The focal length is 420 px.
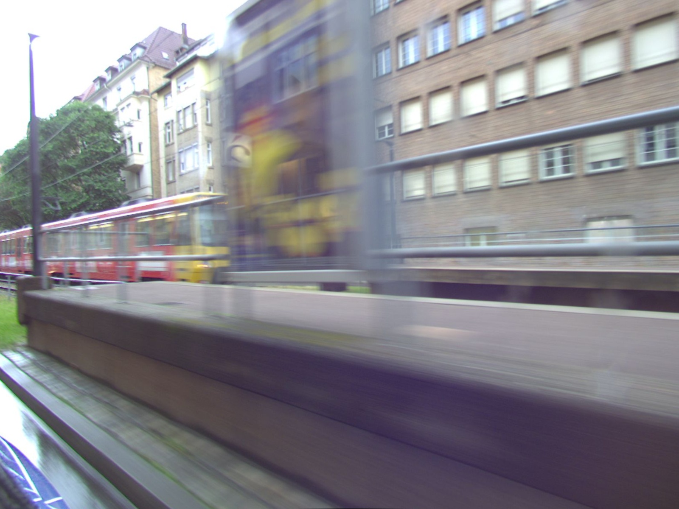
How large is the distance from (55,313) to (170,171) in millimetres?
37382

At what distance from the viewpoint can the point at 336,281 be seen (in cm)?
1451

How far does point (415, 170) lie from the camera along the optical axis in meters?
2.05

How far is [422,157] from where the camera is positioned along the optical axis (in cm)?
185

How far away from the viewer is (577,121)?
1.50 m

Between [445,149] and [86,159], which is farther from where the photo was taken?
[86,159]

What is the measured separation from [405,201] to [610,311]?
2065 mm

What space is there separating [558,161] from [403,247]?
2.53 feet

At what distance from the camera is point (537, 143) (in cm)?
165

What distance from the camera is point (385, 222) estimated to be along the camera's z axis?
86.1 inches

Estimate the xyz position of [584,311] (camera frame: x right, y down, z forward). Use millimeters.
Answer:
(1843, 417, 3120)

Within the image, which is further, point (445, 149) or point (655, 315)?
point (655, 315)

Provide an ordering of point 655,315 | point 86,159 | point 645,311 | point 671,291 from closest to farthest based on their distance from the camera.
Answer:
point 655,315, point 645,311, point 671,291, point 86,159

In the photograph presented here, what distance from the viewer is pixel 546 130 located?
157cm

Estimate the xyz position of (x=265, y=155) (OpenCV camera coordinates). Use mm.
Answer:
(-455, -600, 2643)

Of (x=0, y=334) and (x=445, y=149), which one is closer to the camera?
(x=445, y=149)

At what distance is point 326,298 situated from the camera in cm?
1368

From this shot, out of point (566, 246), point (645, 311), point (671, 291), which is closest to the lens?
point (566, 246)

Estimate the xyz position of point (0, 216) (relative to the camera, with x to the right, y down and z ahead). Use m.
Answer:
(-40.47, -4.37, 52.17)

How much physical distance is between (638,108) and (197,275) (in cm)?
1357

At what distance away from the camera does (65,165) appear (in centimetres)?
3913

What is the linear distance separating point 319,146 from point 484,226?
39.0 inches

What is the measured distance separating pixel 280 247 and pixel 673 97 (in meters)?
1.97
